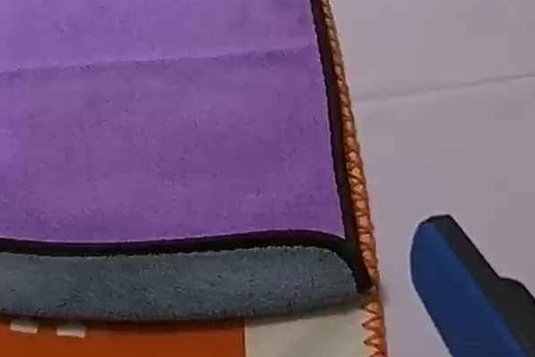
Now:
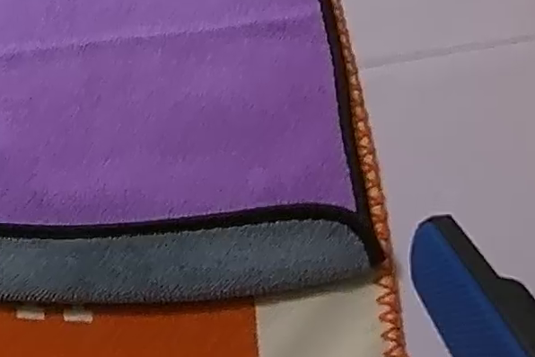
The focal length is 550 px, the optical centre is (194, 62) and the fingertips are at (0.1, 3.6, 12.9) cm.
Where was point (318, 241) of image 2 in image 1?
[308, 267]
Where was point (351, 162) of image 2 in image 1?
[342, 191]
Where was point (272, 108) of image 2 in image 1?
[268, 136]
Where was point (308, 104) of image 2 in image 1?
[303, 134]
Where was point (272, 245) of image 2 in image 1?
[263, 269]
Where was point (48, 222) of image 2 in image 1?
[46, 239]
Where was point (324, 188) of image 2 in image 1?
[315, 216]
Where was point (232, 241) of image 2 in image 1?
[225, 264]
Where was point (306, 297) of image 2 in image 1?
[295, 320]
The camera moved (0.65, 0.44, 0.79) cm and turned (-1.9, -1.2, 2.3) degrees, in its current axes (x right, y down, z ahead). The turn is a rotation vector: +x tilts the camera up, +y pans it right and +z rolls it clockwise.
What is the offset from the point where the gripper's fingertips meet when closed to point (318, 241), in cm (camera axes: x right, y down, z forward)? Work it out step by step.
Match in image 1: (308, 267)
Lens distortion: too large to triangulate
Depth ≈ 25.3 cm
Right of the camera ≈ 6.0 cm
Down from the camera ≈ 8.7 cm
From the fingertips = (right, down, depth) - fingertips = (6.0, 8.7, 25.3) - (0.1, 3.6, 12.9) = (5.9, 5.1, 12.4) cm
If I closed now, would that point be between the fingertips? no
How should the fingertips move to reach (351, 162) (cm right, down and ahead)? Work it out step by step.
Match in image 1: (342, 191)
Lens distortion: small
Corrected for the turn = (342, 191) rotated by (1.9, 1.2, -2.3) degrees = (358, 166)
Shift in x = 358 - 351 = 7 px, too small to triangulate
Depth ≈ 28.4 cm
Right of the camera ≈ 8.4 cm
Down from the camera ≈ 5.4 cm
From the fingertips = (right, down, depth) - fingertips = (8.4, 5.4, 28.4) - (0.1, 3.6, 12.9) = (8.3, 1.8, 15.5) cm
If I closed now, would that point be between the fingertips? no
